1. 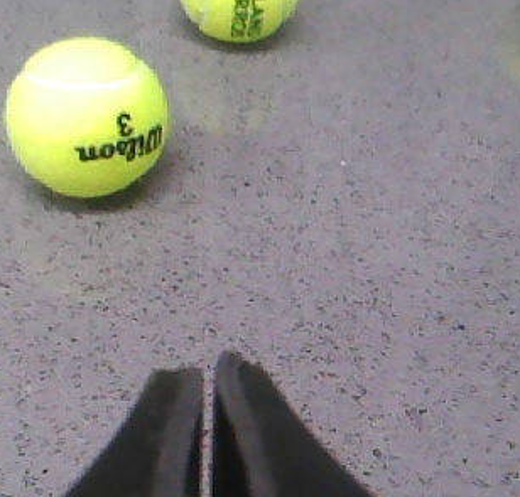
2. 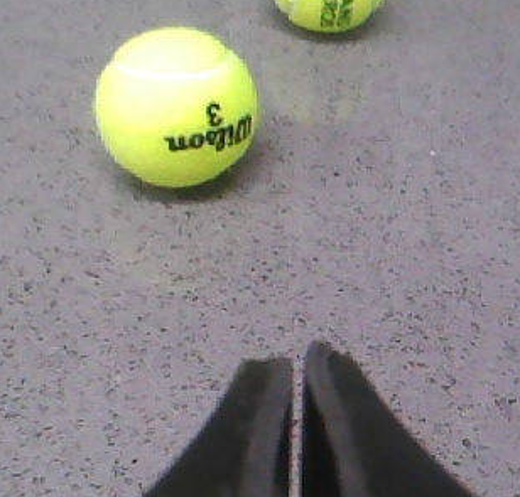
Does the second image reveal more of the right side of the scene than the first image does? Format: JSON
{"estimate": "no"}
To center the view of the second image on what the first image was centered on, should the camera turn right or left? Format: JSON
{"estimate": "right"}
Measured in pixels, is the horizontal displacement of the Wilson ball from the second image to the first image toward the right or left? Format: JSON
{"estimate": "left"}
